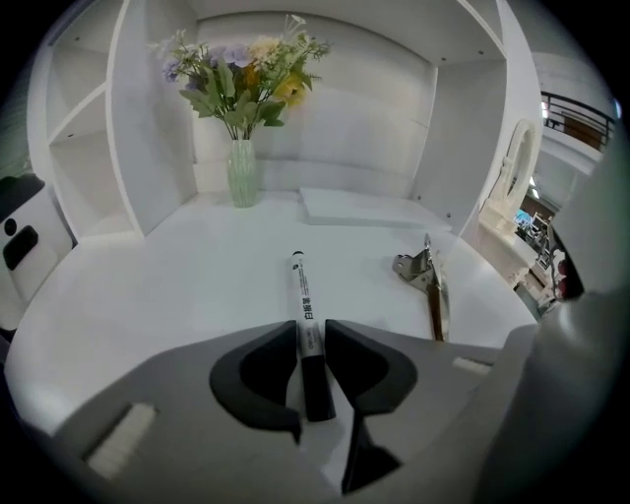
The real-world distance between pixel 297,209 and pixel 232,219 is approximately 0.127 m.
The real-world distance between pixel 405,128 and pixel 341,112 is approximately 0.211 m.
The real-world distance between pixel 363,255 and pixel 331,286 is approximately 0.076 m.
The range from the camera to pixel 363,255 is 0.197 m.
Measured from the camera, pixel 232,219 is 0.242 m away.
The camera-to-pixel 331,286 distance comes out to 0.150 m.
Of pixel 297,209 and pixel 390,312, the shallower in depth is pixel 390,312.
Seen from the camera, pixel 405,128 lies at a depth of 0.335 m.
